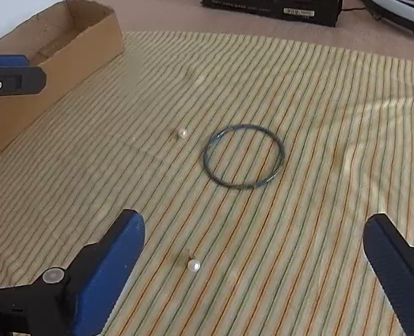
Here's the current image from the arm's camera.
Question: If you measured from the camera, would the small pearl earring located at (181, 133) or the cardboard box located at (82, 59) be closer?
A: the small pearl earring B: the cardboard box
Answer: A

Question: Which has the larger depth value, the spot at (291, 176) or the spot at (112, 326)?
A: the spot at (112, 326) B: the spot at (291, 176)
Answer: B

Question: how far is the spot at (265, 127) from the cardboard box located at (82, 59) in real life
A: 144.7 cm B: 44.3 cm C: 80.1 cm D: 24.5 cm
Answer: D

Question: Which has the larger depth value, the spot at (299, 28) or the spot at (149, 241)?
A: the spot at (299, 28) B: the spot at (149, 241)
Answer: A

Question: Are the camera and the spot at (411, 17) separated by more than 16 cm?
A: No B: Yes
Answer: B

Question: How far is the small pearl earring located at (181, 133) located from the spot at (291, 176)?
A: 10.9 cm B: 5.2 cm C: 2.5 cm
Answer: A

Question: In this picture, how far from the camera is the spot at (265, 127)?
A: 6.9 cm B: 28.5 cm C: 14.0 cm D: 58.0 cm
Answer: B

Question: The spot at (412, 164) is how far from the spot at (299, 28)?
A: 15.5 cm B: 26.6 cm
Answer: B

